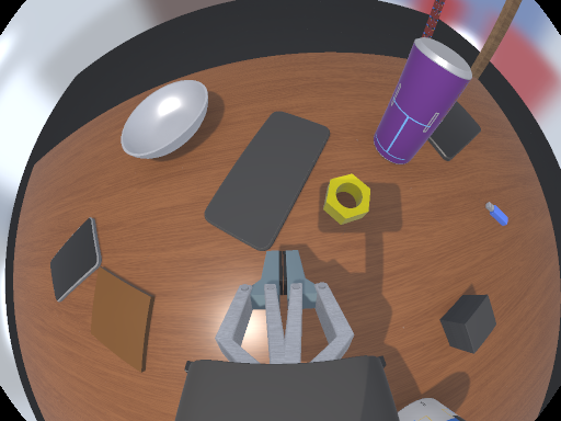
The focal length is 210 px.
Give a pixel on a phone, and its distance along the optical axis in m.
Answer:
(267, 180), 0.196 m

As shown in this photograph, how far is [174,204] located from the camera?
8.04 inches

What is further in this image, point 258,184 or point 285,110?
point 285,110

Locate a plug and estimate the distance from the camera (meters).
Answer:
(496, 214), 0.163 meters

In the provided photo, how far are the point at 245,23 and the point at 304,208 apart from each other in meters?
2.803

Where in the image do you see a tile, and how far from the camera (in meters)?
(122, 318), 0.157 meters

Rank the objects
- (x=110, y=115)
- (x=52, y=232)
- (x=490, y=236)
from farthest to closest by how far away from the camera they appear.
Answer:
(x=110, y=115), (x=52, y=232), (x=490, y=236)

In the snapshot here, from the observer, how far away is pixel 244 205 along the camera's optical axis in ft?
0.621

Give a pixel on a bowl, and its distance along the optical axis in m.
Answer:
[165,120], 0.245 m

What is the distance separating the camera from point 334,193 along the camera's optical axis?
0.175m

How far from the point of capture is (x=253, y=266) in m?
0.179

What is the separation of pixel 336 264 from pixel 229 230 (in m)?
0.102

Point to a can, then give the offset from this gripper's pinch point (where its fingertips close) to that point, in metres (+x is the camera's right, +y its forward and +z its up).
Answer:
(421, 99), offset (0.108, -0.038, 0.123)

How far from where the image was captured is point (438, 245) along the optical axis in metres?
0.171

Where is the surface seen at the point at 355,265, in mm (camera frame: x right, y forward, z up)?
(68, 173, -50)

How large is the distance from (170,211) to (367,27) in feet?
9.471

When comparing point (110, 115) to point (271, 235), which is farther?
point (110, 115)

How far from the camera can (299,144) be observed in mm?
208

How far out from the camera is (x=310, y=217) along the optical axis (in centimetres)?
19.0

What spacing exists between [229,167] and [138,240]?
13.5 centimetres

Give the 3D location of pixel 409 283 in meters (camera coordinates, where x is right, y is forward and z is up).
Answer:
(0.124, 0.162, -0.070)

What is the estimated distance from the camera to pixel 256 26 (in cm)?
168.2

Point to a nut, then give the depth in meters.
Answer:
(353, 190), 0.186 meters
